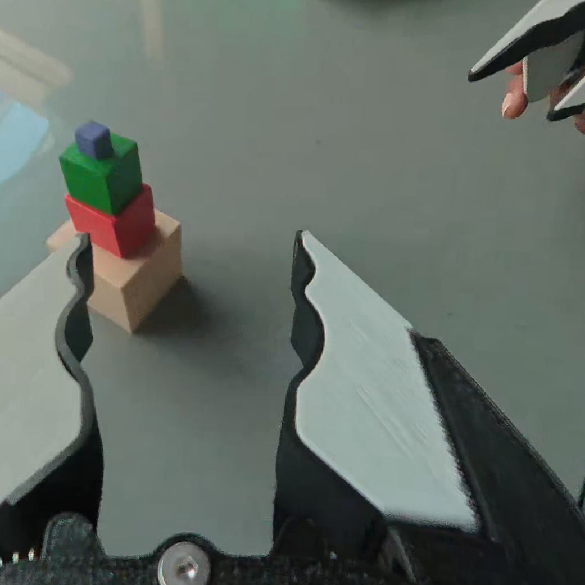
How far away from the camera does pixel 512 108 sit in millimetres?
319

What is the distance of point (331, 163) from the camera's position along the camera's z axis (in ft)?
1.153

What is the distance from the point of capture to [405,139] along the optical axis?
380 mm

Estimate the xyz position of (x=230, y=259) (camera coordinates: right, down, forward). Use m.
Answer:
(-0.044, -0.022, 0.289)

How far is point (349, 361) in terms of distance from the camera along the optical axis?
9.2cm

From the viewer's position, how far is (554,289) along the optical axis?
12.81 inches

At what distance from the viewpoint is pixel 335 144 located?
14.31 inches

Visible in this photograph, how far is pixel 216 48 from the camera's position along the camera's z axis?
0.406 meters

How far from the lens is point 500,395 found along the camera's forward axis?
10.92 inches

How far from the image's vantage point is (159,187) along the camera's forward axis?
1.015 feet
